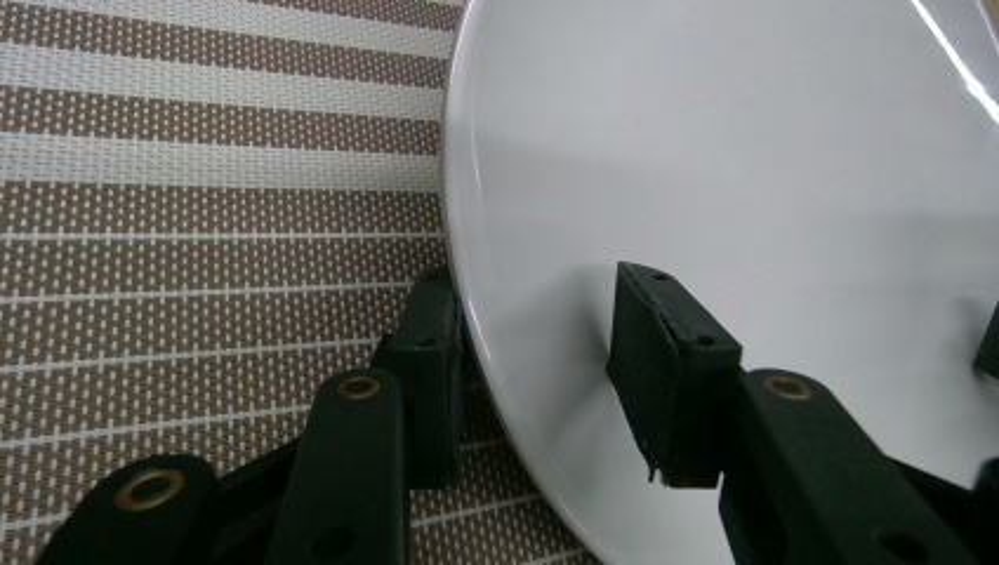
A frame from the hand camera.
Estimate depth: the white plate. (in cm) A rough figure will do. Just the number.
16
